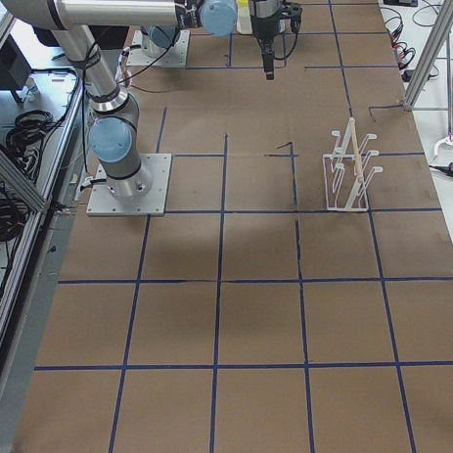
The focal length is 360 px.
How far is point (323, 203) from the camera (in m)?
1.19
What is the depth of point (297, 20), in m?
0.90
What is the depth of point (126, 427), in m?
0.88
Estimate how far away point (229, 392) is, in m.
0.91
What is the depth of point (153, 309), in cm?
102.4
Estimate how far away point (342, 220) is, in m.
1.16
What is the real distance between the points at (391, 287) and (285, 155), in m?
0.58
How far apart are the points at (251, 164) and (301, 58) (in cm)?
63.8
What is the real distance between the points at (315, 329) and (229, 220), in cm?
43.1
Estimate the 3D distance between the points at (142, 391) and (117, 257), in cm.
40.0
